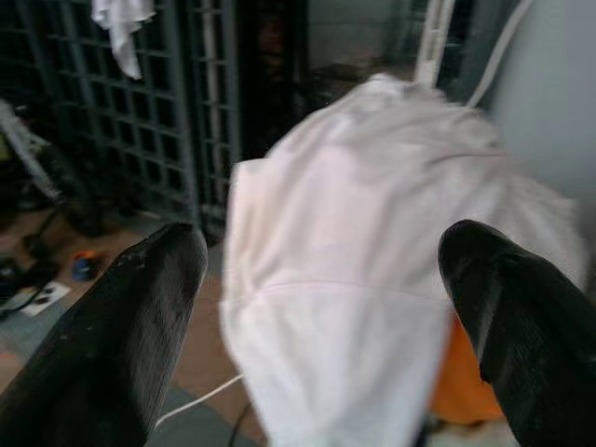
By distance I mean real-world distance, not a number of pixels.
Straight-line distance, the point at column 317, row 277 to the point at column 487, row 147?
19.9 cm.
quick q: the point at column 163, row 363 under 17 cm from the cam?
Yes.
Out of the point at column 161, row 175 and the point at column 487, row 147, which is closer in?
The point at column 487, row 147.
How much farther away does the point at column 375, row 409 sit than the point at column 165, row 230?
17.1 cm.
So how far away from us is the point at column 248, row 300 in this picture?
33.7 cm.
